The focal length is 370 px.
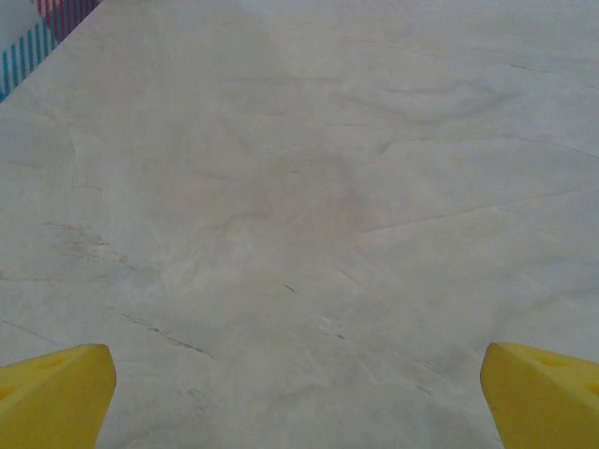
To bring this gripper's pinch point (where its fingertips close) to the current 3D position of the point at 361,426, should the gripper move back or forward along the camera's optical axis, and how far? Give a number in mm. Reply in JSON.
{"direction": "forward", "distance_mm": 23}

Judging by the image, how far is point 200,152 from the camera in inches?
7.82

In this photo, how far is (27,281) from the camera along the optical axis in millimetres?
162

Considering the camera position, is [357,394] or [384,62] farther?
[384,62]

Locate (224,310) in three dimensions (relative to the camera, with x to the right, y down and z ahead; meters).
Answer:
(-0.027, 0.033, 0.144)

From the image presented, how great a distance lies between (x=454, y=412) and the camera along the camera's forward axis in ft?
0.38

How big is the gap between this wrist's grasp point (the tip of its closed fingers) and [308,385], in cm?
3.7

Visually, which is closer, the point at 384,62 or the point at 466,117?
the point at 466,117

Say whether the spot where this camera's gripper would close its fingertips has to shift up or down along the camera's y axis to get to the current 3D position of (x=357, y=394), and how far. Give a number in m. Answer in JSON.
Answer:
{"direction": "down", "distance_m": 0.021}

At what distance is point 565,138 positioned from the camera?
0.18 metres

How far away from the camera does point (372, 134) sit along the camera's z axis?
19.2cm

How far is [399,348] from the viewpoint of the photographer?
0.13 m

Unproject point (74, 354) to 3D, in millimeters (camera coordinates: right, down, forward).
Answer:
(-50, 29, 82)

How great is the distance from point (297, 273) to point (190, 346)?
0.05 metres

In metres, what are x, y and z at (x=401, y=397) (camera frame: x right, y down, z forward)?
(0.035, 0.056, 0.119)

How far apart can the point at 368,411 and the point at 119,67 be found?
26.9 cm

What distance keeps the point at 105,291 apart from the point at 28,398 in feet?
0.31

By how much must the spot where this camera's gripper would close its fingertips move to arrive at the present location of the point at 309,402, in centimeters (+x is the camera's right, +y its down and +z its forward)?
(0.4, 2.4, 2.8)

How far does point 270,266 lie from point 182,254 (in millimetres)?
40

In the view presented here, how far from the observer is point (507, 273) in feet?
0.46

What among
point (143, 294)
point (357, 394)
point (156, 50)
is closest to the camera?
point (357, 394)

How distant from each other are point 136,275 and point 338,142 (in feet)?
0.38

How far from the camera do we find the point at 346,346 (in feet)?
0.43

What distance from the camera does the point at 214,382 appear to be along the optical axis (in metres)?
0.13

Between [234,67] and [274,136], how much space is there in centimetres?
7.7

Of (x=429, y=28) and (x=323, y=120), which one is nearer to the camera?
(x=323, y=120)

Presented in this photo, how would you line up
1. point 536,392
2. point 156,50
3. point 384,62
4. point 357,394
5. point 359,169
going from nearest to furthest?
point 536,392
point 357,394
point 359,169
point 384,62
point 156,50
